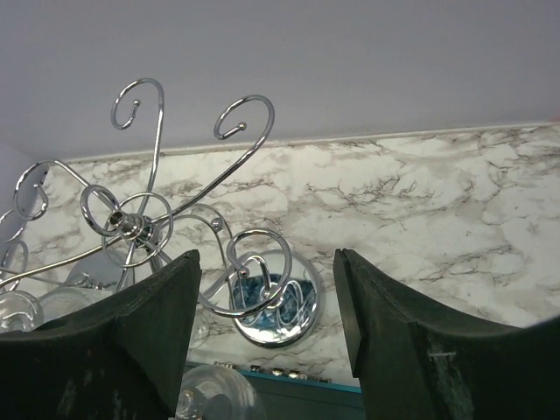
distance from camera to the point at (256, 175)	623 mm
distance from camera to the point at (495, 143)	512 mm
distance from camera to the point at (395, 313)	78 mm
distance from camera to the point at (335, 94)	518 mm
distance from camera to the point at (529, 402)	38 mm
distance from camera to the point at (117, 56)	497 mm
